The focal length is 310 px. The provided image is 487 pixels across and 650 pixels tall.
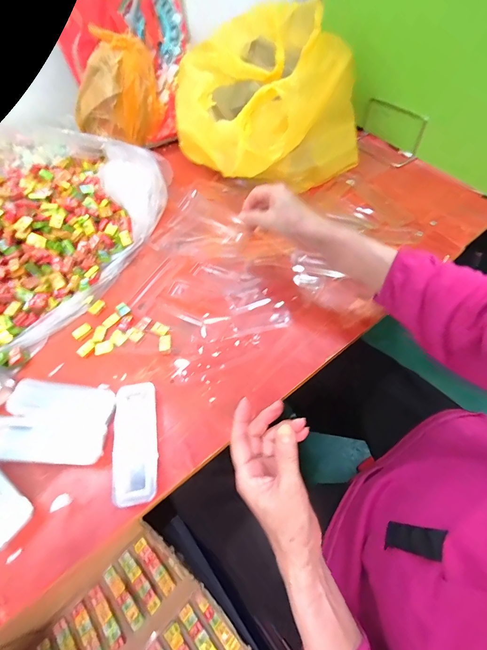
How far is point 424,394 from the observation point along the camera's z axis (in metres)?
0.53

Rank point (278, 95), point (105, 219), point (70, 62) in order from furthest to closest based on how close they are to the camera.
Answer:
point (70, 62), point (105, 219), point (278, 95)

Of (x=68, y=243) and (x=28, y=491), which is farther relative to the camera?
(x=68, y=243)

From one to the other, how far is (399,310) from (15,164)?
793mm

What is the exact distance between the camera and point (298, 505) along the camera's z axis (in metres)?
0.30

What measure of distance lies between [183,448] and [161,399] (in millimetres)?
73

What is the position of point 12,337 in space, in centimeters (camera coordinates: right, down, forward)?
(-35.8, 1.9, 48.1)

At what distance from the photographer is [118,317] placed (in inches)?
19.63

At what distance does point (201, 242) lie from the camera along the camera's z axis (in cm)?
56.8

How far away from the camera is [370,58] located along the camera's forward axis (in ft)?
2.03

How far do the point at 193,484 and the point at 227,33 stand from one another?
2.653ft

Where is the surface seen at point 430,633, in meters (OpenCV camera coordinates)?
(0.157, 0.260, 0.261)

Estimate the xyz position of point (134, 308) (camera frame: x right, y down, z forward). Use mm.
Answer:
(-182, -27, 517)

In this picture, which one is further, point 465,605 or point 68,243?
point 68,243

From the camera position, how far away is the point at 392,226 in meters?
0.56

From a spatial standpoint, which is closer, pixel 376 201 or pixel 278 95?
pixel 278 95

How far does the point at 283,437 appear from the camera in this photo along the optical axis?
0.31 metres

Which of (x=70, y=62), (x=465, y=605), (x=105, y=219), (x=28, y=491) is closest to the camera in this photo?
(x=465, y=605)

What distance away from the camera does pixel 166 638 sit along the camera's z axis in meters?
0.60

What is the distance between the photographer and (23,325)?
49.4 centimetres

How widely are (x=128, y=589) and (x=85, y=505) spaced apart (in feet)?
1.44

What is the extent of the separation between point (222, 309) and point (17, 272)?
361mm

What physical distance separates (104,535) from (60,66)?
0.95 m
